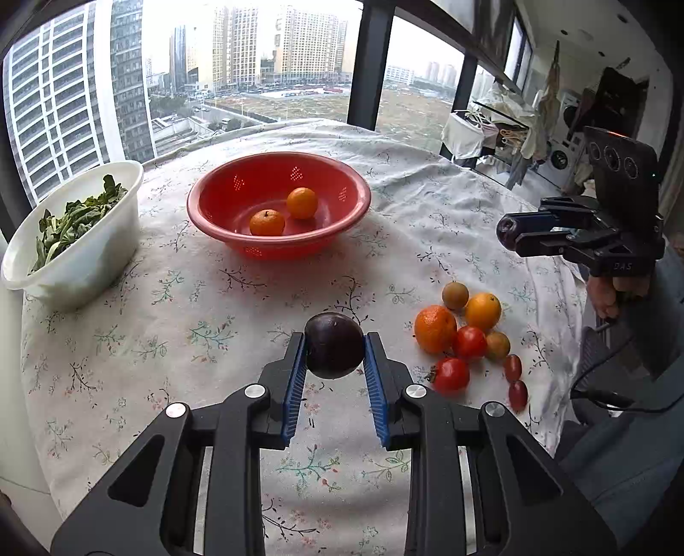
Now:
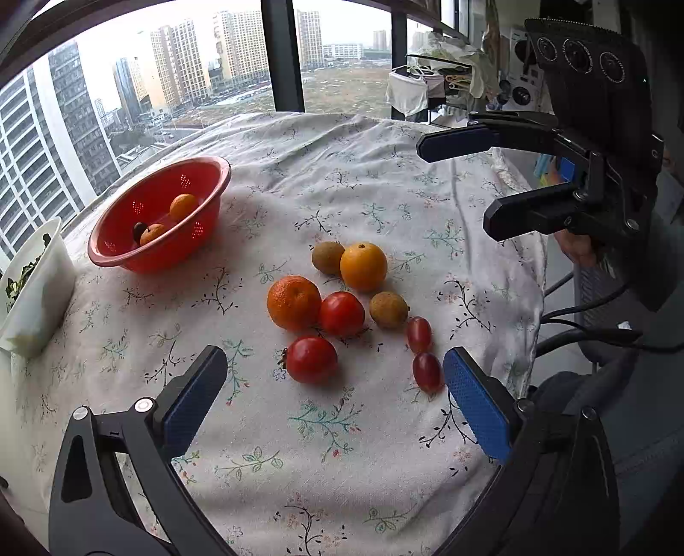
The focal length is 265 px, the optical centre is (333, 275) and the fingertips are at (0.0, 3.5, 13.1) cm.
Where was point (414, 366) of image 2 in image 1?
[510, 390]
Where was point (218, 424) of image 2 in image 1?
[361, 431]
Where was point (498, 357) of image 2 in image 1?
[555, 391]
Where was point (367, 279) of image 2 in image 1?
[489, 321]
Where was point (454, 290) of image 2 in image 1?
[532, 339]
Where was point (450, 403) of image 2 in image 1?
[530, 418]
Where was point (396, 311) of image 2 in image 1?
[505, 348]
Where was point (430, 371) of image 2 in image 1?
[521, 394]
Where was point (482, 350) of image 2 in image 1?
[548, 384]
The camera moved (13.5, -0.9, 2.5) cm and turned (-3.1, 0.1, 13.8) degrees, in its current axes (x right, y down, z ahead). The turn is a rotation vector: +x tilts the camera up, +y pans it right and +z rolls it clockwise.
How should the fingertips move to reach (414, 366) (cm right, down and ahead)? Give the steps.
Match in image 1: (510, 390)
Lens distortion: too large to triangulate
Depth by eye ≈ 17.6 cm
Right of the camera ≈ 5.8 cm
Down from the camera ≈ 6.6 cm
Offset = (right, down, depth) - fingertips = (5.8, 6.6, 17.6) - (0.0, 3.5, 13.1) = (5.8, 3.1, 4.5) cm
Would the fingertips close on that exact spot? no
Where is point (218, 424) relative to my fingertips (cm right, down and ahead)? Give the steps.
Match in image 1: (361, 431)
Lens distortion: too large to triangulate
Depth by eye ≈ 16.1 cm
Right of the camera ≈ -8.6 cm
Down from the camera ≈ 11.2 cm
Offset = (right, down, depth) - fingertips = (-8.6, 11.2, 16.1) - (0.0, 3.5, 13.1) = (-8.6, 7.7, 3.0) cm
Would the fingertips close on that exact spot? no
